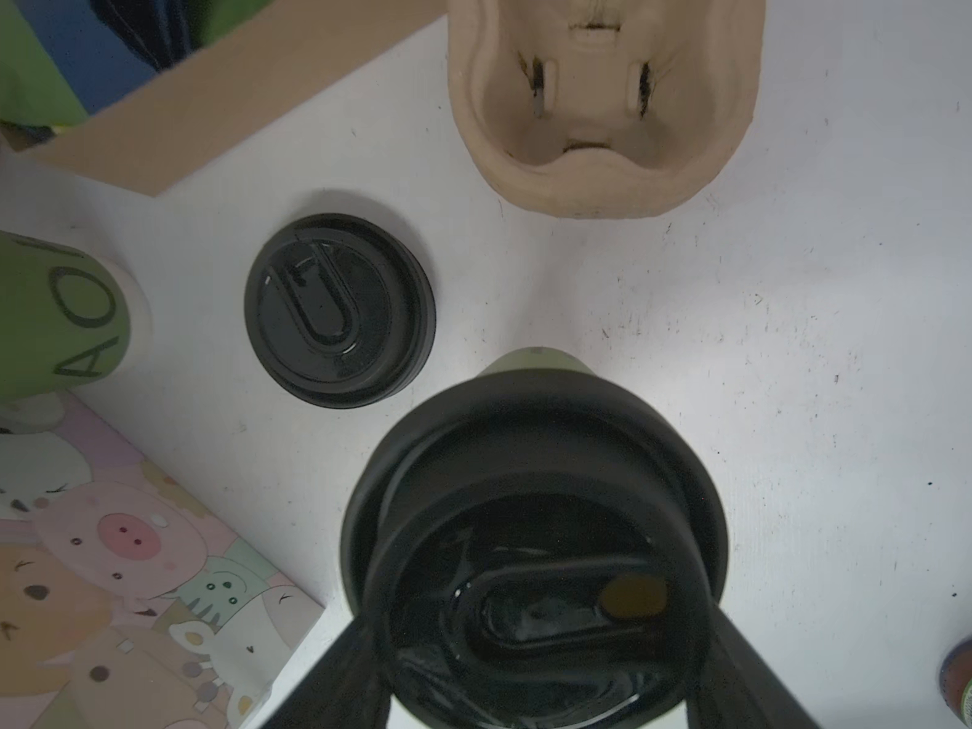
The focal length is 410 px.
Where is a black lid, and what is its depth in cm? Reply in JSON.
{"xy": [338, 288], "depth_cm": 19.0}
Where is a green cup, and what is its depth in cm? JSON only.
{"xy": [23, 319], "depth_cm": 16.8}
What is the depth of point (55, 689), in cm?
14.9
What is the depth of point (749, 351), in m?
0.219
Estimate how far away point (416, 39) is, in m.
0.203
